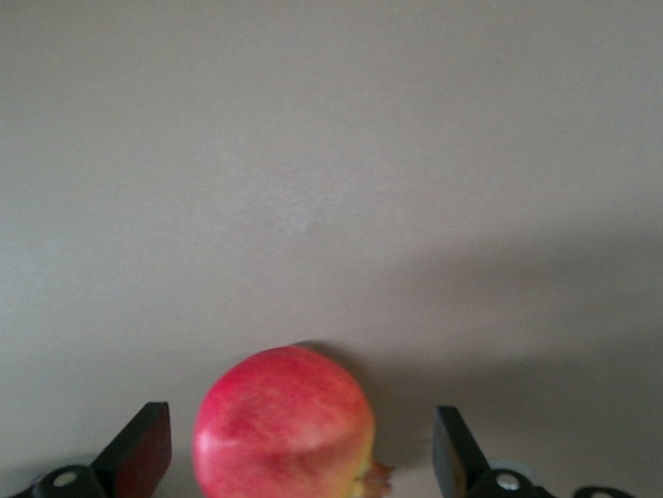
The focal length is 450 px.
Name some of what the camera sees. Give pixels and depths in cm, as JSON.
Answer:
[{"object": "fruit", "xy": [287, 438], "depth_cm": 17.3}]

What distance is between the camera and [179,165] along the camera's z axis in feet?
0.812

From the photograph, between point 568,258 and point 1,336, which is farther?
point 1,336

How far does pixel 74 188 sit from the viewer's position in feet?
0.865

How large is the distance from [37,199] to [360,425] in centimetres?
23.1

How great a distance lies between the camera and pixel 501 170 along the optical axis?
0.687ft

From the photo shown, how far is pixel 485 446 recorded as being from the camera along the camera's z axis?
0.216 meters

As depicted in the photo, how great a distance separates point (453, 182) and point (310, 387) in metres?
0.115

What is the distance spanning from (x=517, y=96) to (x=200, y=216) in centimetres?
17.1

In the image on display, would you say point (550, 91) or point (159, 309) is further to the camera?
point (159, 309)

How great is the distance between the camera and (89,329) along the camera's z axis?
0.266 meters

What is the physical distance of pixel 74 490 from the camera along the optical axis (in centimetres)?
10.2

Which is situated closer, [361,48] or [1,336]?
[361,48]

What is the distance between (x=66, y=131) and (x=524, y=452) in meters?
0.302

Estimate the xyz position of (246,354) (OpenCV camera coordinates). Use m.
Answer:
(-0.046, 0.057, 0.243)

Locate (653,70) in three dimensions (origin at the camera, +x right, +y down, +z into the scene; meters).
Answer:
(0.140, -0.078, 0.193)

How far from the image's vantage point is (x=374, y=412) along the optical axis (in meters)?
0.228

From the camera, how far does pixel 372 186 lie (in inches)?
8.82
